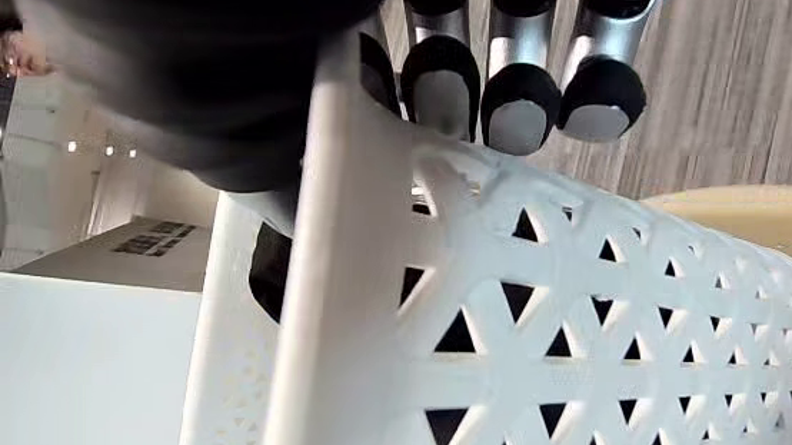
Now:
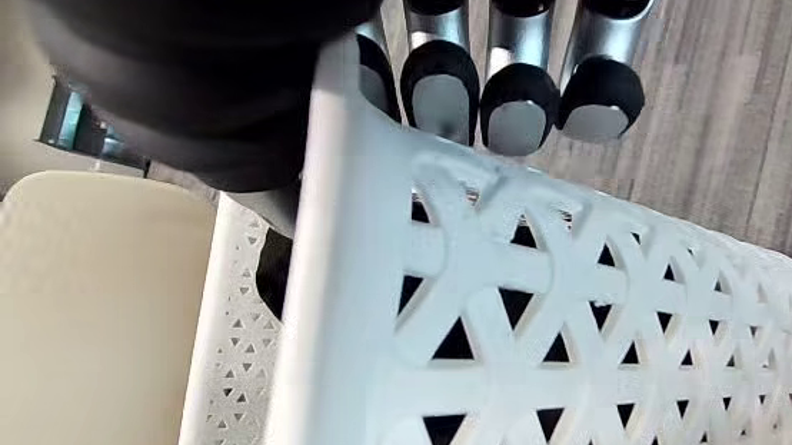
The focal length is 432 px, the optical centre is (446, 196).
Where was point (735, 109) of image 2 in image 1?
out of view
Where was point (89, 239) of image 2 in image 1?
hidden
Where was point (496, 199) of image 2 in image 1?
moved
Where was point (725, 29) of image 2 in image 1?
out of view
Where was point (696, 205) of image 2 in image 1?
out of view
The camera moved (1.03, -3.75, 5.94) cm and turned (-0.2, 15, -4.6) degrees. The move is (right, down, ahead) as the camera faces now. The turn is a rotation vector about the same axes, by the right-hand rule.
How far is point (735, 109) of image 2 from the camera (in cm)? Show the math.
Same point in image 1: out of view, so can't triangulate
Estimated depth ≈ 65.9 cm
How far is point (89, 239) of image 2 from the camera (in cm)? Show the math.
Same point in image 1: hidden, so can't triangulate
Estimated depth ≈ 35.3 cm
